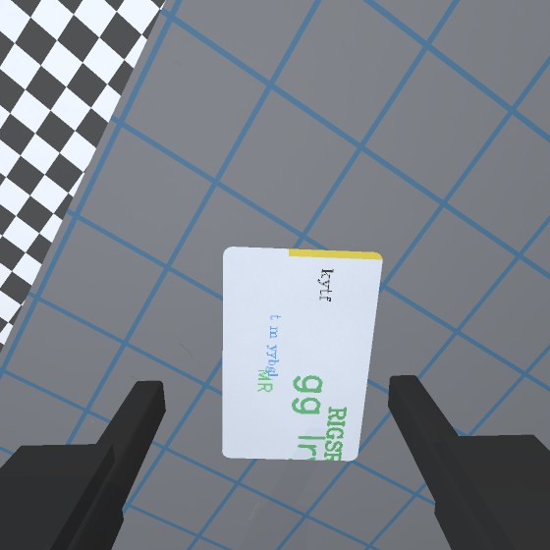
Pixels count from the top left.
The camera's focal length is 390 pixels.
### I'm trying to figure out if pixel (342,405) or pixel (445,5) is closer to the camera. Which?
pixel (445,5)

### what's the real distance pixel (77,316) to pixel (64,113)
67 millimeters

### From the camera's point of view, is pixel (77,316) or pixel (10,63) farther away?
pixel (77,316)

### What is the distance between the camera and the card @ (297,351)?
140 millimeters

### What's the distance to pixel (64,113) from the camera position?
118 millimeters

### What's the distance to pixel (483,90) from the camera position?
117 millimeters

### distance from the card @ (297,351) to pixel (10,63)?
127 millimeters

